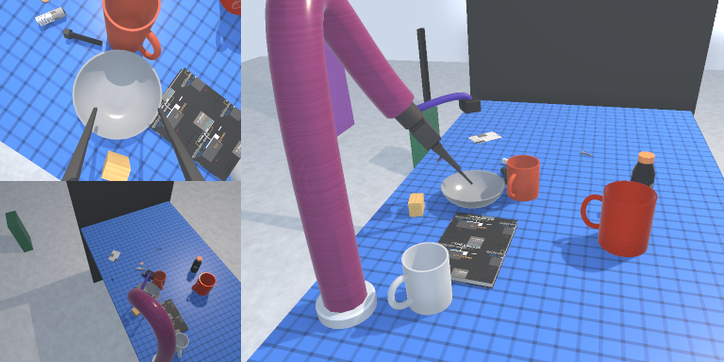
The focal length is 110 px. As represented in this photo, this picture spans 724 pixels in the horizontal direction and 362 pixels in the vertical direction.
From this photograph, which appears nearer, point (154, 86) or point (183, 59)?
point (154, 86)

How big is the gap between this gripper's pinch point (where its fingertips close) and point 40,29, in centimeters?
22.0

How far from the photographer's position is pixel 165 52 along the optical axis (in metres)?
0.208

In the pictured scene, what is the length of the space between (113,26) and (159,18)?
0.440 ft

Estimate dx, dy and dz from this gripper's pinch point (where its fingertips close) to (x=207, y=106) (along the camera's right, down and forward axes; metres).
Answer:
(0.153, 0.007, 0.065)

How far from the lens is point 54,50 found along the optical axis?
0.199m

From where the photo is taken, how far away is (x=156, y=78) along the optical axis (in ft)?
0.556

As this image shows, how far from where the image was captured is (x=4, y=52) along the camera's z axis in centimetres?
19.5

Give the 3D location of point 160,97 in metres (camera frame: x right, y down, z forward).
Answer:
(0.064, 0.011, 0.167)

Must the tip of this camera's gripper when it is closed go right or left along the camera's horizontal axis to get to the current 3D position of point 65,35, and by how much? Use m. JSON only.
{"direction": "left", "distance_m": 0.107}

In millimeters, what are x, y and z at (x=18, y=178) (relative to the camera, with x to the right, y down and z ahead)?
(-903, 774, 930)

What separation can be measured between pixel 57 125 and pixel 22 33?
0.600ft

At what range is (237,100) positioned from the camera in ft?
0.699

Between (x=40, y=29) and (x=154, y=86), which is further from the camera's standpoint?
(x=40, y=29)

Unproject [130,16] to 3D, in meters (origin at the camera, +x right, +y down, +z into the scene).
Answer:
(0.019, -0.136, 0.194)

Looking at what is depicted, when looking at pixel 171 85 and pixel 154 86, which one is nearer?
pixel 154 86

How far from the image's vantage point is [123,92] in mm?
199

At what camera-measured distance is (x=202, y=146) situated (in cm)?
19.6

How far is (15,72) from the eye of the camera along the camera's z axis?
0.195 m

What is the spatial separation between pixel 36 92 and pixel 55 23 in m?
0.135

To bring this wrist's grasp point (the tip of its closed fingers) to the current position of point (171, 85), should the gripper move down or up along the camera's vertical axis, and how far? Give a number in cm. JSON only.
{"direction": "up", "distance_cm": 3.3}

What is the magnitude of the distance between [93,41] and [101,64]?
49 millimetres

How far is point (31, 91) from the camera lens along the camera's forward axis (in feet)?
0.641

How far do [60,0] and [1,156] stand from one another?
1.404 metres

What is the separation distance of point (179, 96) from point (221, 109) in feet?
0.280
